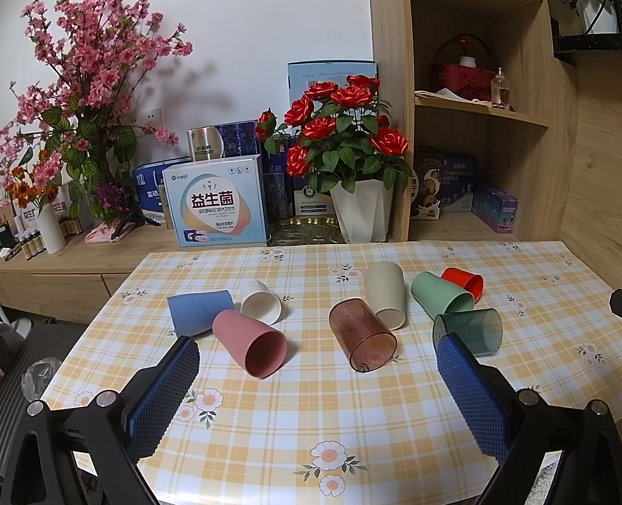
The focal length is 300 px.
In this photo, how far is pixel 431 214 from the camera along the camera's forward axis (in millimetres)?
913

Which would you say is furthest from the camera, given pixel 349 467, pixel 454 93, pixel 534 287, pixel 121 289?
pixel 454 93

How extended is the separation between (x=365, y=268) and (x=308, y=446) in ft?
1.355

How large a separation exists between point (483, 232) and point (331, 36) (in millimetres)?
820

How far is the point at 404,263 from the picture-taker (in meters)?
0.646

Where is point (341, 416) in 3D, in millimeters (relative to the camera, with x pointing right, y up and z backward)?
(38, -203, -325)

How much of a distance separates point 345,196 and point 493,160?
0.628m

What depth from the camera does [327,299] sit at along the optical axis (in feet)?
1.785

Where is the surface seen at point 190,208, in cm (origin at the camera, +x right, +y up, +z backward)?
(-34.2, 12.4, -78.6)

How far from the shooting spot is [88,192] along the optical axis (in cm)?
88.3

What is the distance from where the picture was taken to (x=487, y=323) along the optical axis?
357mm

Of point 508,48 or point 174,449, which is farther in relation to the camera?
point 508,48

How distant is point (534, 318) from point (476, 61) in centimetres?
83.9

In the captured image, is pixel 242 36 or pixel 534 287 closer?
pixel 534 287

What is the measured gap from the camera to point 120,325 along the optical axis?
0.478m

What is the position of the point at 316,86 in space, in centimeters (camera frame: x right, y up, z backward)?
(1.2, 37.4, -59.0)

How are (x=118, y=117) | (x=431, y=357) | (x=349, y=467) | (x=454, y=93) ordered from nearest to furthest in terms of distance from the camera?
(x=349, y=467) → (x=431, y=357) → (x=454, y=93) → (x=118, y=117)

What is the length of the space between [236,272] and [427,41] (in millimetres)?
925

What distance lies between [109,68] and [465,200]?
1282 mm

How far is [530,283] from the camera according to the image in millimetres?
530

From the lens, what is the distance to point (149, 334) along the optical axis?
463 millimetres

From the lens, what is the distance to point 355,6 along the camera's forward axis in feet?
2.424
